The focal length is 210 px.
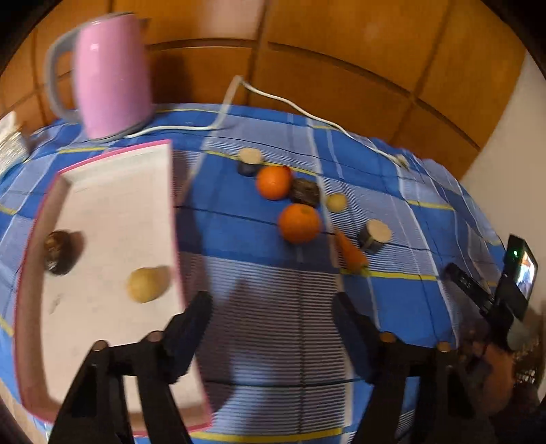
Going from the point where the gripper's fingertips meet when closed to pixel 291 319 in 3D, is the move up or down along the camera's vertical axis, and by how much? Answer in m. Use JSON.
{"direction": "down", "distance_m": 0.033}

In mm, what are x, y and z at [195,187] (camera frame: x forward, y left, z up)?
(228, 88, 58)

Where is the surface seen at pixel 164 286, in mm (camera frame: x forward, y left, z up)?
(152, 87, -40)

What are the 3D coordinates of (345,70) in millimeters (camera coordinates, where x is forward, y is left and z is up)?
(331, -164, 368)

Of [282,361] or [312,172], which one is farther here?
[312,172]

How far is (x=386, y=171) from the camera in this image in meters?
0.337

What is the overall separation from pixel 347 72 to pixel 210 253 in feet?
1.528

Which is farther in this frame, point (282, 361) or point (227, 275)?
point (227, 275)

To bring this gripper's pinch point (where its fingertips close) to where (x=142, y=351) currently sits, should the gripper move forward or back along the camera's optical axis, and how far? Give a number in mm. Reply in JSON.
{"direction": "back", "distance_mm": 71}

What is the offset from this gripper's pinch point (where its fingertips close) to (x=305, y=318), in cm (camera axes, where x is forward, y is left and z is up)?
(3.6, -2.9, -3.3)

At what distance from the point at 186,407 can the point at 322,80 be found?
55.9 cm

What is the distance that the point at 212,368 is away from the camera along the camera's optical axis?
0.415ft

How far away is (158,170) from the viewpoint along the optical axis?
230mm

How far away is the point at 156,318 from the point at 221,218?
0.117 metres

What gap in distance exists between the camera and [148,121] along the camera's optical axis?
0.983 ft

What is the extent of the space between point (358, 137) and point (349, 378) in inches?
19.00

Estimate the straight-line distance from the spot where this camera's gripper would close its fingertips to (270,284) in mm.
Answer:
50

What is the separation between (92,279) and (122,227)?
0.206 feet

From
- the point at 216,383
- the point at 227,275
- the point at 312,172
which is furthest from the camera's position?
the point at 312,172

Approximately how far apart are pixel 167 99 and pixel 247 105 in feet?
0.658

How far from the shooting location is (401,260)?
0.231 meters

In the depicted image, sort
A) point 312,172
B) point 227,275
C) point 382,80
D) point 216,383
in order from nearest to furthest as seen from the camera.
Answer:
point 216,383
point 227,275
point 312,172
point 382,80

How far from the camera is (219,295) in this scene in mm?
164

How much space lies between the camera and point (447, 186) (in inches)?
16.89

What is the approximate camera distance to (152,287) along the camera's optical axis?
129mm

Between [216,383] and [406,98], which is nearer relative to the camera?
[216,383]

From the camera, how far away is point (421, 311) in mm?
191
